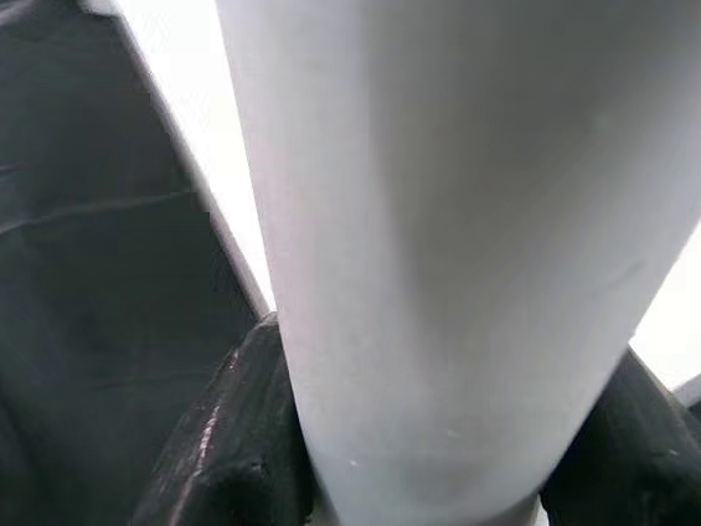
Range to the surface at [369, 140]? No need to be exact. Approx. 5 centimeters
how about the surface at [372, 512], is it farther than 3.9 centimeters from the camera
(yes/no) Yes
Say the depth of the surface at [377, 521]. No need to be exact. Approx. 6 centimeters
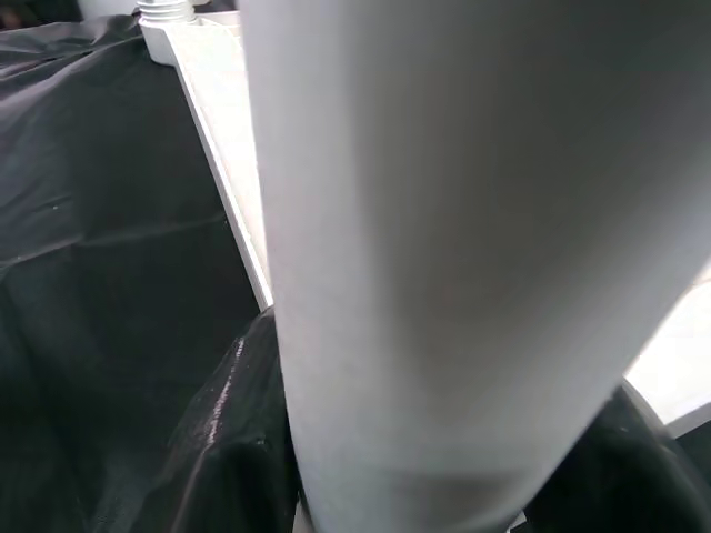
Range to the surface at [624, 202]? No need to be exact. Approx. 5 centimeters
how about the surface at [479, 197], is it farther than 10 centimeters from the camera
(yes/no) No
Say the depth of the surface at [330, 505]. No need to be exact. Approx. 6 centimeters
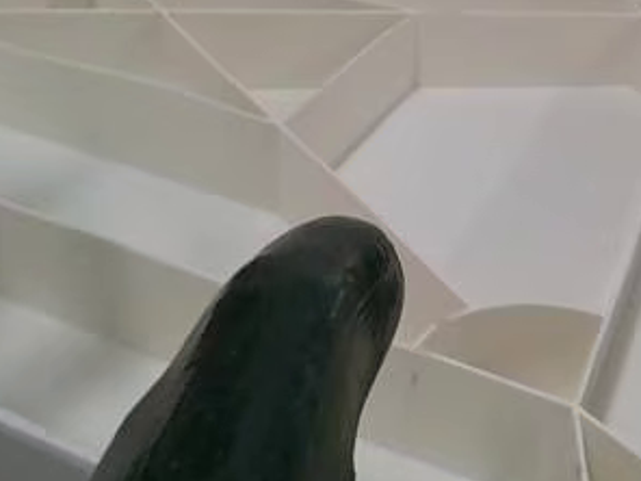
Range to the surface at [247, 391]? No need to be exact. Approx. 7 centimeters
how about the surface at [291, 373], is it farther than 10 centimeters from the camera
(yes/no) No
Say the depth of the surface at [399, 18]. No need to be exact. Approx. 34 centimeters
